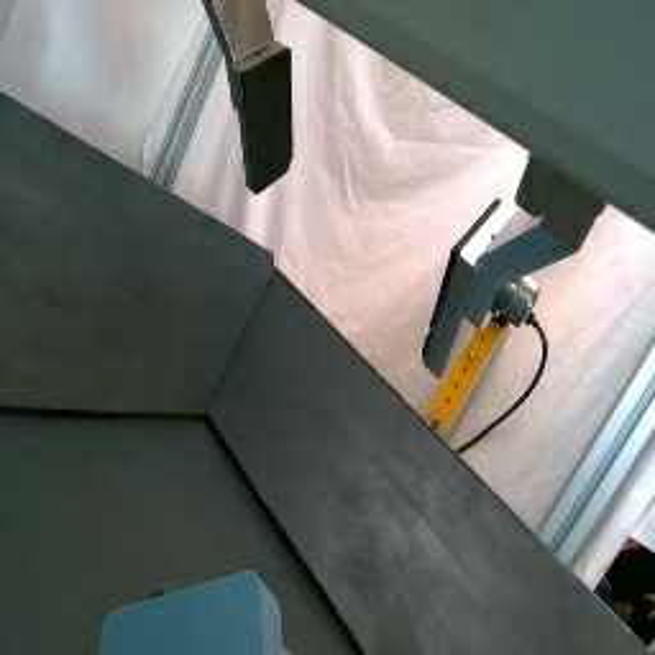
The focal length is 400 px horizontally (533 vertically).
> Tell me how far into the scene the spot at x=569, y=339 sits, measured from the camera.
a) 254 millimetres
b) 519 millimetres
c) 124 millimetres
b
> If I'm looking through this camera, how far away is the pale curtain at x=387, y=205?
a) 355 millimetres
b) 709 millimetres
b
> Which object lies further away from the lens, the spot at x=83, y=528 or the spot at x=282, y=564?
a) the spot at x=83, y=528
b) the spot at x=282, y=564
b
> Which lies at a shorter distance from the camera: the spot at x=200, y=254 or the spot at x=395, y=234?
a) the spot at x=395, y=234
b) the spot at x=200, y=254
b
> What is the Euclidean distance between the spot at x=395, y=234 and the pale curtain at x=387, y=205?
a) 48 millimetres
b) 28 millimetres
a
